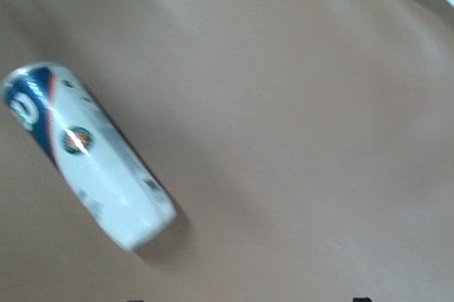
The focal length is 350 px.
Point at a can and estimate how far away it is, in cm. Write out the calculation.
Location: (47, 98)
Edges: (23, 67), (154, 236)
Size in the image = sqrt((154 - 23)**2 + (236 - 67)**2) = 214 px
Physical size ~ 21.9 cm
Depth = focal length * physical size / size in the image = 350 * 21.9 / 214 = 35.8 cm
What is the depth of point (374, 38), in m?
0.44
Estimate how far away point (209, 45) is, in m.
0.43
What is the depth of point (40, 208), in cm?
42.3
